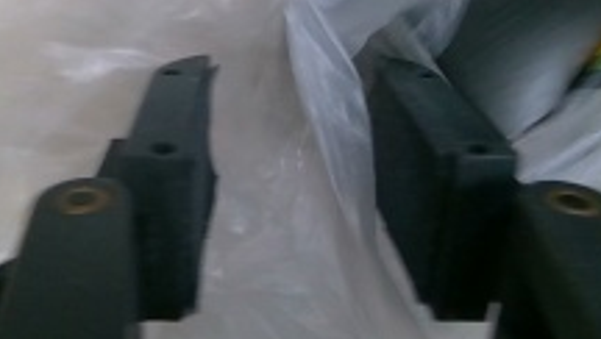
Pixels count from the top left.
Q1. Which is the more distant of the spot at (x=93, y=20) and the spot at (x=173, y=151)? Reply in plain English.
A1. My answer is the spot at (x=93, y=20).

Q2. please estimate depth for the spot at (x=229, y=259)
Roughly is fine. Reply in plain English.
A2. 14 centimeters, roughly.

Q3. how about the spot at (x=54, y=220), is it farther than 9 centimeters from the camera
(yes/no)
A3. no

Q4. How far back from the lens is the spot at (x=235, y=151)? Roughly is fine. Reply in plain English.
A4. Close to 14 centimeters.

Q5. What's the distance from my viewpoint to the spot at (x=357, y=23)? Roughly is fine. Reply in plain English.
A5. Depth: 14 centimeters.

